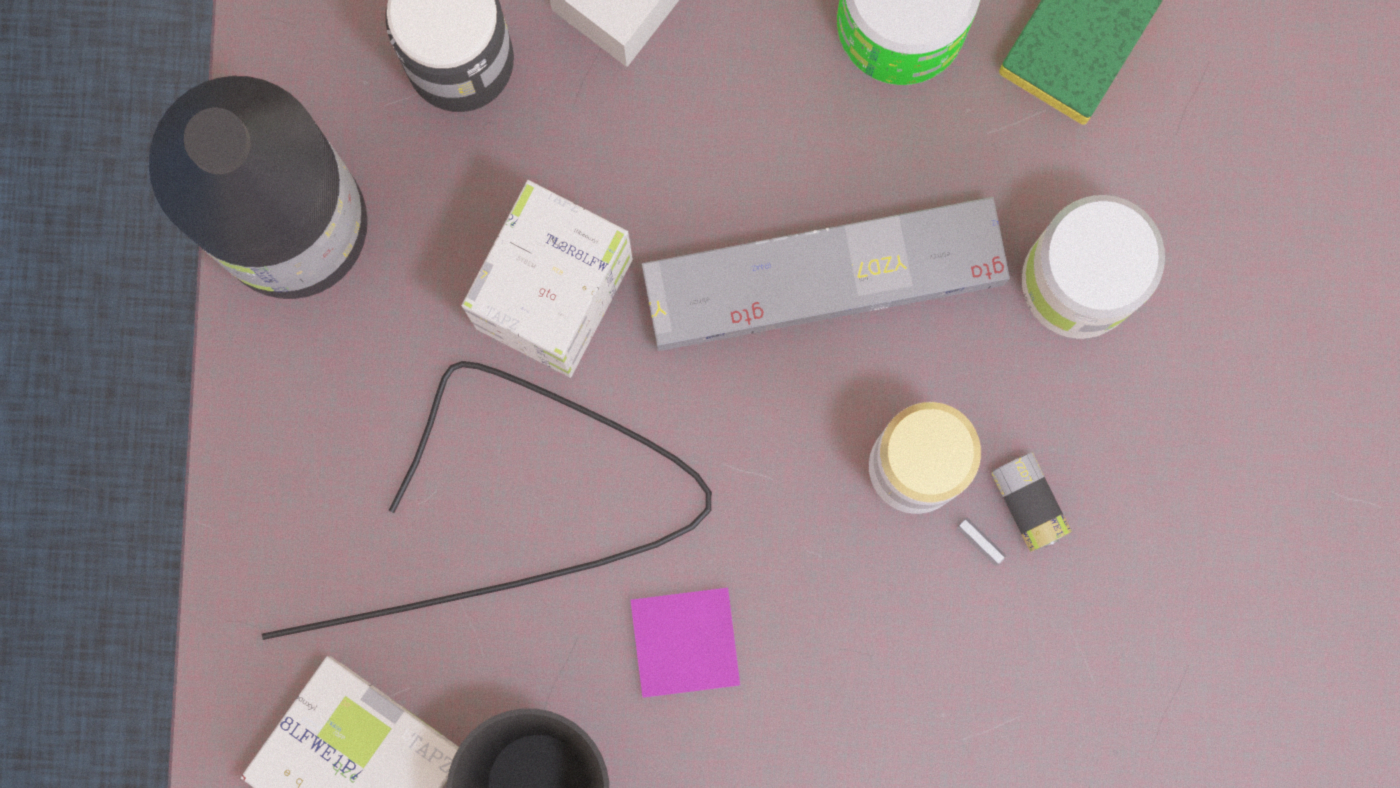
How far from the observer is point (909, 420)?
186.2 centimetres

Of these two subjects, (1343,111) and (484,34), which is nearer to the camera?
(484,34)

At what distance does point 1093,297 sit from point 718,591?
27.7 centimetres

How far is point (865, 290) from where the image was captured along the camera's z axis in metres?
1.97

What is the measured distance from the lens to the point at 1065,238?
1.88m

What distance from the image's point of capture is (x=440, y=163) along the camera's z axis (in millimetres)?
2008

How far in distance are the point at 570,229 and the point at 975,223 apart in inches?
9.48

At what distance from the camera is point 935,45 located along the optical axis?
74.98 inches

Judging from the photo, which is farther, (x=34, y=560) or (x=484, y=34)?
(x=34, y=560)

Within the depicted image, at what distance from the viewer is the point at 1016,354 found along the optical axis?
200.0 cm

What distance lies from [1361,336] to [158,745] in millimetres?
1038

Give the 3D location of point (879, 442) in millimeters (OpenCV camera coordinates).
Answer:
(96, 26, 1887)

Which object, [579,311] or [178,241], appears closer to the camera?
[579,311]

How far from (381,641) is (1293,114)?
23.47 inches

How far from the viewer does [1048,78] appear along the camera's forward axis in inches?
78.00

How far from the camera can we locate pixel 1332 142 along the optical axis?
2.01 m

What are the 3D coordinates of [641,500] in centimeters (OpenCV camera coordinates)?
(-3.3, 6.0, 199.3)

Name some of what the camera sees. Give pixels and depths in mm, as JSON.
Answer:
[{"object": "battery", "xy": [1031, 502], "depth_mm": 1967}, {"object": "tile", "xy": [685, 642], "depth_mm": 1982}]
